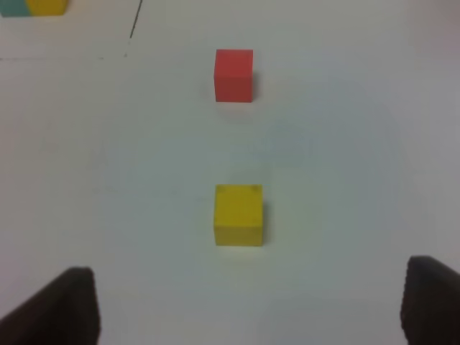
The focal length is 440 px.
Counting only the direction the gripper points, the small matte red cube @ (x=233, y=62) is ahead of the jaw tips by 14.4 inches.
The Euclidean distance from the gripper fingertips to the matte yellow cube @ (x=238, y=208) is 9.3 inches.
